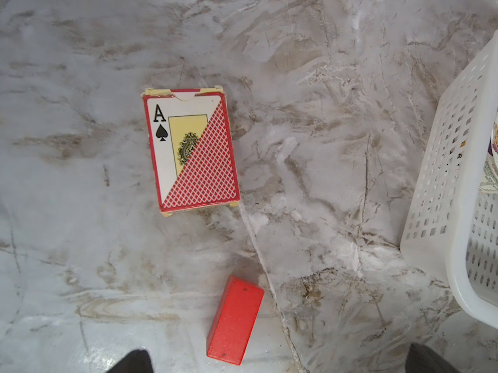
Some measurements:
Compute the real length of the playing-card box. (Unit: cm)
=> 9.2 cm
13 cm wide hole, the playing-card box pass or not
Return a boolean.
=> true
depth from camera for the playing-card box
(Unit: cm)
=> 21.9 cm
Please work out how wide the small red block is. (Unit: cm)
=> 3.1 cm
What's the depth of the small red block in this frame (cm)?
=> 20.7 cm
